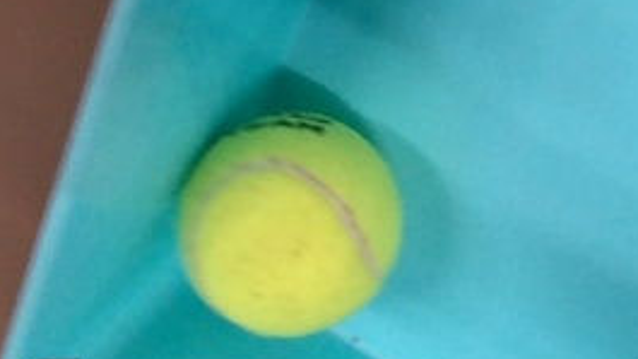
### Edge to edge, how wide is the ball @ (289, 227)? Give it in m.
Roughly 0.066m.

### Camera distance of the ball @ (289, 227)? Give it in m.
Roughly 0.262m.

